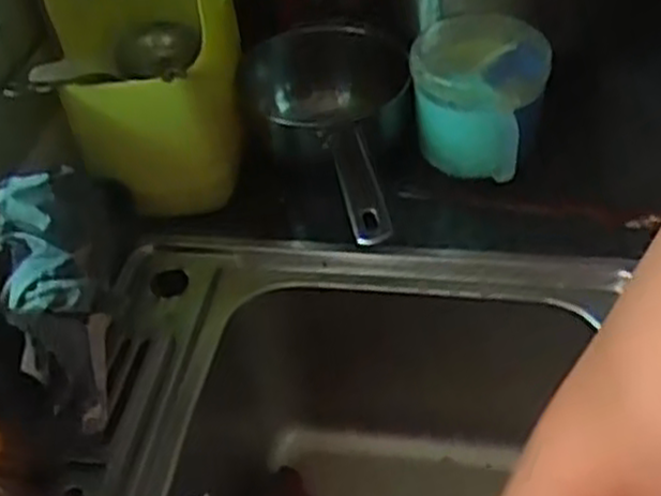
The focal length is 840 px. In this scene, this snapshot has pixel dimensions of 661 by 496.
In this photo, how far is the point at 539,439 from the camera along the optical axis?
1.154 feet

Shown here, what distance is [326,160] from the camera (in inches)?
27.82

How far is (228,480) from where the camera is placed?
0.743 meters

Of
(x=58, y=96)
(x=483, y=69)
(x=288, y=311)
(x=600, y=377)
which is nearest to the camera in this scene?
(x=600, y=377)

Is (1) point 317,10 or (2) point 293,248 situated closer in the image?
(2) point 293,248

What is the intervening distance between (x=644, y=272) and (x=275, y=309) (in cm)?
48.2

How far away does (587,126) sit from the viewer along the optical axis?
69.9 centimetres

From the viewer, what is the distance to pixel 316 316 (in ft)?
2.567

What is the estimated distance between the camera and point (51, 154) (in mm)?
667

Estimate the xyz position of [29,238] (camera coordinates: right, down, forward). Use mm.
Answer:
(-175, -6, 490)

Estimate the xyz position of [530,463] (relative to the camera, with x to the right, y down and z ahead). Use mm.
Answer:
(84, 90, 349)

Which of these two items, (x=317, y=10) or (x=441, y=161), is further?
(x=317, y=10)

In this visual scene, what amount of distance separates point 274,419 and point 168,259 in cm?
18.2

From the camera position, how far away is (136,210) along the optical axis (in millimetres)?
703

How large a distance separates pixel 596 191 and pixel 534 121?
78 mm

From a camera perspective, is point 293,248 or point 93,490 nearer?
point 93,490

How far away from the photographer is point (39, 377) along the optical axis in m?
0.502

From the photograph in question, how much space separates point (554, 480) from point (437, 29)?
48.7cm

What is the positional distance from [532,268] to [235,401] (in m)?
0.300

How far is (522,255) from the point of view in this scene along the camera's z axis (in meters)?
0.667

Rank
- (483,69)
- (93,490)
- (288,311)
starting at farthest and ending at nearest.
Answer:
1. (288,311)
2. (483,69)
3. (93,490)

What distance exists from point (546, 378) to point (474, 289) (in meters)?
0.117

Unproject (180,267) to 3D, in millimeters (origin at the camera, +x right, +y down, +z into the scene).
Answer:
(-124, 16, 695)
